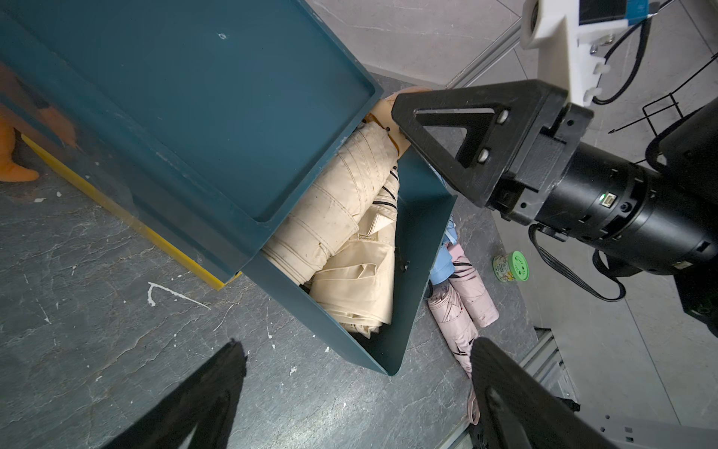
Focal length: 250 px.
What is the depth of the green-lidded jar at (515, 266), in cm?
58.8
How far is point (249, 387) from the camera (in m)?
0.298
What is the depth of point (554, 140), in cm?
13.1
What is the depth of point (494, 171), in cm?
13.4
